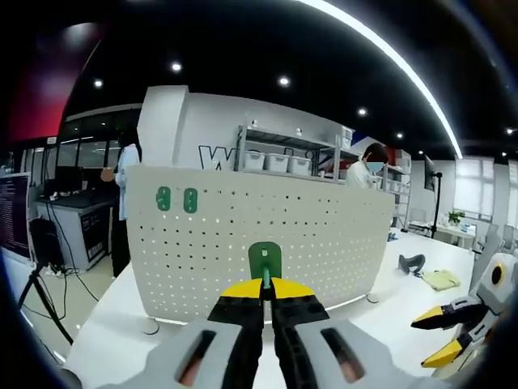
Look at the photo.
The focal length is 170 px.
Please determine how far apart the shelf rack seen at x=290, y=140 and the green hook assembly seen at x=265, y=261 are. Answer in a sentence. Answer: They're about 2.624 m apart.
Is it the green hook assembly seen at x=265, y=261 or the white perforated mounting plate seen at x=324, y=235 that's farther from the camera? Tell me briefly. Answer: The white perforated mounting plate, by depth.
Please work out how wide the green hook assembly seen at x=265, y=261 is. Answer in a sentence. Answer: That'd be about 0.023 m.
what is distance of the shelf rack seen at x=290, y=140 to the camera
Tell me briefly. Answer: About 2.530 m from the camera.
